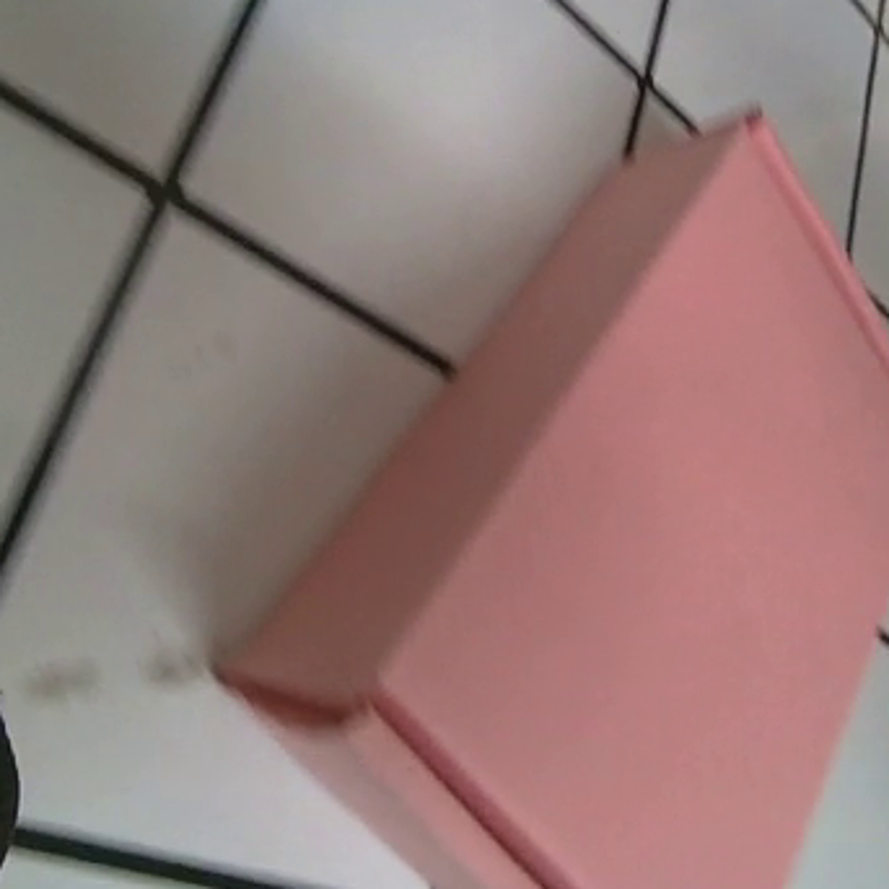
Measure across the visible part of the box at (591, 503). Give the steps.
Actual size ≈ 10.7 cm
Endpoints: (443, 387), (850, 708)
Size in the image = √((850 - 443)² + (708 - 387)²) = 518 px
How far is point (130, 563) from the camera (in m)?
0.16
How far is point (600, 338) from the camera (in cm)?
18.3
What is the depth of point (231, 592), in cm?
17.2
